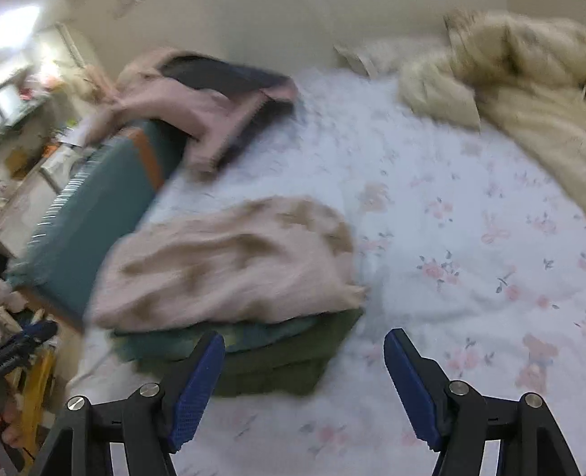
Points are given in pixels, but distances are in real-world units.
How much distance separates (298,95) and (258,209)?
32.09 inches

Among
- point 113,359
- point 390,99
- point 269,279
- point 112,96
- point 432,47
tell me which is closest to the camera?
point 269,279

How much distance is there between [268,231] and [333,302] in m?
0.10

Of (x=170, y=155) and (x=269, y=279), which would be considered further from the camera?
(x=170, y=155)

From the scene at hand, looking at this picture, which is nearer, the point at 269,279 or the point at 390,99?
the point at 269,279

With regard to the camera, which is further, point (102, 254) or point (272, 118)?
point (272, 118)

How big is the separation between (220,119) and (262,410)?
71.8 cm

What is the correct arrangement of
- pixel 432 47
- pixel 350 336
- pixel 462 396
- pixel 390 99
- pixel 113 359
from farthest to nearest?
pixel 432 47
pixel 390 99
pixel 113 359
pixel 350 336
pixel 462 396

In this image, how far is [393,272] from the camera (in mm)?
339

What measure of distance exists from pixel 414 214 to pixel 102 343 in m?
0.60

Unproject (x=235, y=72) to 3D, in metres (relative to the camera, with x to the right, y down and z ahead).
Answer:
(-0.217, -0.621, 0.897)

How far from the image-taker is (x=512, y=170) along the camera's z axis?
374 mm

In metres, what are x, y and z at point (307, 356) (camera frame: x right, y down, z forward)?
(0.014, 0.125, 0.277)

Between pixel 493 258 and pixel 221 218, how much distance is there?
0.34 metres

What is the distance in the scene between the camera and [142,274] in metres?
0.31

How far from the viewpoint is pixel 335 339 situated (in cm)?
27.7

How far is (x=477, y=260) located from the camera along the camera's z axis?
30.2cm

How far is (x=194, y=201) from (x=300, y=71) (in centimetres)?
86.6

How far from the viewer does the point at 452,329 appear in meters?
0.26

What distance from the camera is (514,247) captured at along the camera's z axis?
289 mm

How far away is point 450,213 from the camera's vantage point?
36.6cm

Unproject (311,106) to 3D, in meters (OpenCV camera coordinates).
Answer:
(0.056, -0.423, 0.824)

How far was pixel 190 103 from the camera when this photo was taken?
71.5cm
